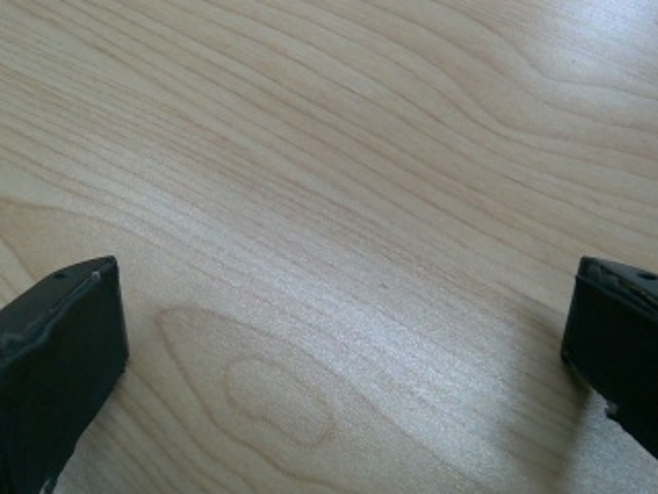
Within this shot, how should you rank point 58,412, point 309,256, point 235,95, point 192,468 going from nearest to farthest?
point 58,412 < point 192,468 < point 309,256 < point 235,95

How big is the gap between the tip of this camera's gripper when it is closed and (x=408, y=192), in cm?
2.7

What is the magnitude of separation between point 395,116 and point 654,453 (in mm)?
94

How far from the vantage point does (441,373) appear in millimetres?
96

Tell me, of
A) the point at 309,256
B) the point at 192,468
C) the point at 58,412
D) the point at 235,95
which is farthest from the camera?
the point at 235,95

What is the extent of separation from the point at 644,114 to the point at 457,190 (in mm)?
63

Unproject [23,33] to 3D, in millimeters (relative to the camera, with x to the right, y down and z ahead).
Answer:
(-98, -68, 136)

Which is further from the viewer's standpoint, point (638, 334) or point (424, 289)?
point (424, 289)

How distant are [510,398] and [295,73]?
4.07 inches

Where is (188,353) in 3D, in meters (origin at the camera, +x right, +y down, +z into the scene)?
(-0.030, 0.023, 0.095)

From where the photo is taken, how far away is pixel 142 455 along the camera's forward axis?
0.281ft

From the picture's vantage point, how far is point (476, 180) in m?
0.119

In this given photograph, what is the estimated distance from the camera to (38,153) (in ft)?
0.381

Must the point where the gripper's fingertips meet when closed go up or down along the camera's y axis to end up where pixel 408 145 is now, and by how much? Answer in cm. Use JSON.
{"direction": "up", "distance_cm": 3.4}

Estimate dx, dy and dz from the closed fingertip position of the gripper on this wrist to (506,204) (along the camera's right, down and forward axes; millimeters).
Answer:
(43, -17, 3)

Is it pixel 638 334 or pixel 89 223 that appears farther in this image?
pixel 89 223

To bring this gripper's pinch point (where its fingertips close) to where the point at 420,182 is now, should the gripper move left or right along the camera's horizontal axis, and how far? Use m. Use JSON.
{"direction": "right", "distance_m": 0.021}

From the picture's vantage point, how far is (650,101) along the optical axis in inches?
5.29

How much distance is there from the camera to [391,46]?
0.140 meters

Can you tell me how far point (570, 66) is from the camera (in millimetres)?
139

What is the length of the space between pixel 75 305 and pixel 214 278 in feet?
0.126

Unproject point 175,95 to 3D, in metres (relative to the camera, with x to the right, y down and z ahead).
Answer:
(-0.045, -0.044, 0.127)

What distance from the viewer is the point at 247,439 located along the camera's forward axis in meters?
0.088

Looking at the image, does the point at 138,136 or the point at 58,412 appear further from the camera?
the point at 138,136

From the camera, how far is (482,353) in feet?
0.324

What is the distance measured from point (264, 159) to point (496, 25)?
90 millimetres

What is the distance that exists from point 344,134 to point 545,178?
2.14 inches
